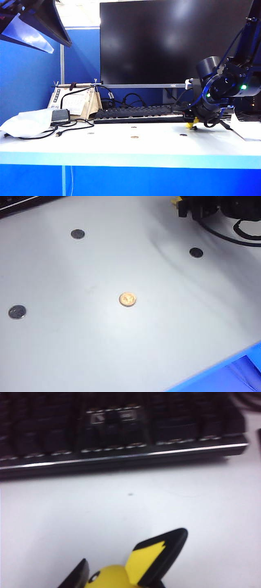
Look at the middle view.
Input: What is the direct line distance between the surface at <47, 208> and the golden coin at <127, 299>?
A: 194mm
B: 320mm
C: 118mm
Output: A
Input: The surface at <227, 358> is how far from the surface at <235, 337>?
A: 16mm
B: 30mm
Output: B
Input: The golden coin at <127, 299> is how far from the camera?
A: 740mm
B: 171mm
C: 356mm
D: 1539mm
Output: C
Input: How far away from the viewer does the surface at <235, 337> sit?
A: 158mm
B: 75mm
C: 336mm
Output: C
